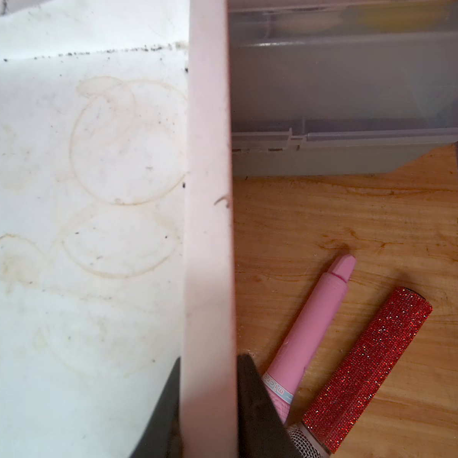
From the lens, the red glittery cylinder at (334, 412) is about 0.267 m away.
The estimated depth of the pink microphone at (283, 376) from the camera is 0.281 m.
